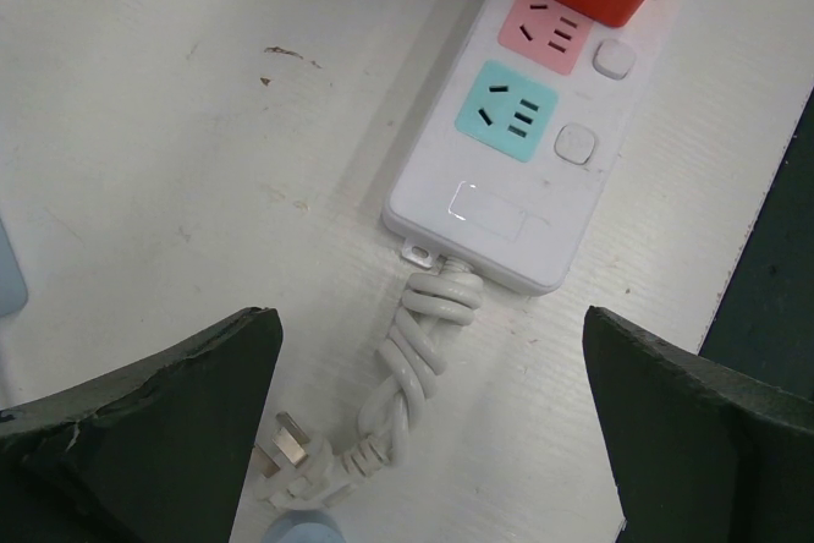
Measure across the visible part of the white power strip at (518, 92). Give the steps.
True size: about 7.4 cm
Edge pixels: (455, 65), (623, 138)
Apparent size = sqrt((623 - 455)^2 + (138 - 65)^2) = 183 px
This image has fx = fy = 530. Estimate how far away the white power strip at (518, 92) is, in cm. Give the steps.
Depth = focal length * true size / apparent size = 530 * 7.4 / 183 = 21.4 cm
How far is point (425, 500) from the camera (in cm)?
21.9
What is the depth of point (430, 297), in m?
0.211
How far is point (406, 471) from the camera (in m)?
0.220
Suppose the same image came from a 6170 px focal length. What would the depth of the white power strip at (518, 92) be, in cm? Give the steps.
Depth = focal length * true size / apparent size = 6170 * 7.4 / 183 = 249.5 cm
